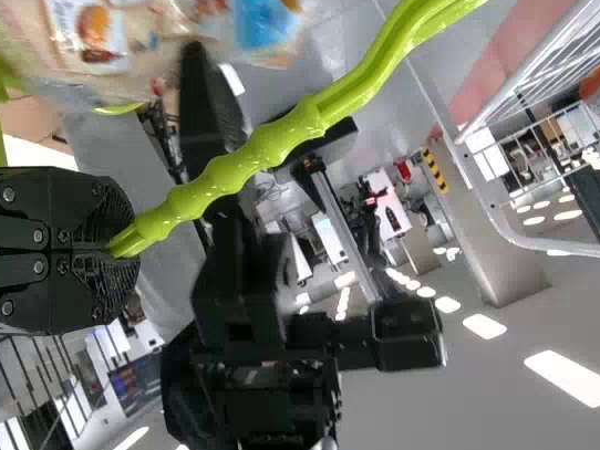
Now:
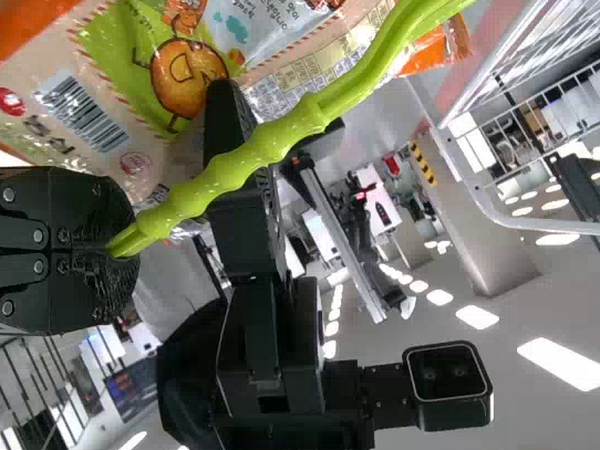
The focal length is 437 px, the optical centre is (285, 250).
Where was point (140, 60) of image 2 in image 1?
moved
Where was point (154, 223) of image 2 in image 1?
moved
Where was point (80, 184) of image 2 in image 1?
on the gripper
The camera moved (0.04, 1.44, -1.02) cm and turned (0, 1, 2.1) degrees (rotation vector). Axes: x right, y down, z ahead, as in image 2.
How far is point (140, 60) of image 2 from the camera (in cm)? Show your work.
Same point in image 1: it moved, so can't triangulate
Depth by eye: about 19.0 cm
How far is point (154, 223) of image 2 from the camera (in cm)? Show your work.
Same point in image 1: it moved, so can't triangulate
Depth by eye: about 16.7 cm
